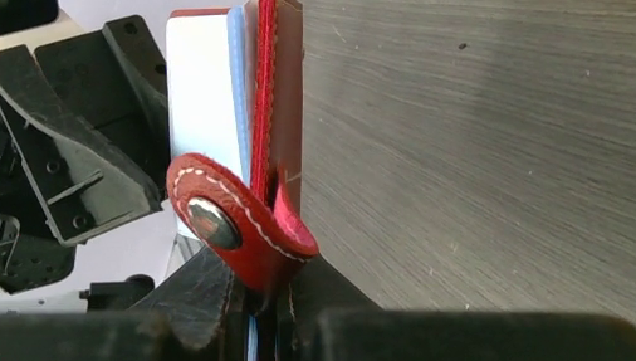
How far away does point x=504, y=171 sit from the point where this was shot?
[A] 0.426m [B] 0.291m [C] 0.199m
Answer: B
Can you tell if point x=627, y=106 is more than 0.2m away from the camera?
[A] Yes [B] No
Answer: A
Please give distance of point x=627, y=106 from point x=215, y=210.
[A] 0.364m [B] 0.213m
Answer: B
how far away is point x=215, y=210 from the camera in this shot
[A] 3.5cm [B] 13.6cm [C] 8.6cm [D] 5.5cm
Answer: C
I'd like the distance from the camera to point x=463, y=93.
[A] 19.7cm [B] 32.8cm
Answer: B
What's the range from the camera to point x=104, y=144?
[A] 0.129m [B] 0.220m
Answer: B
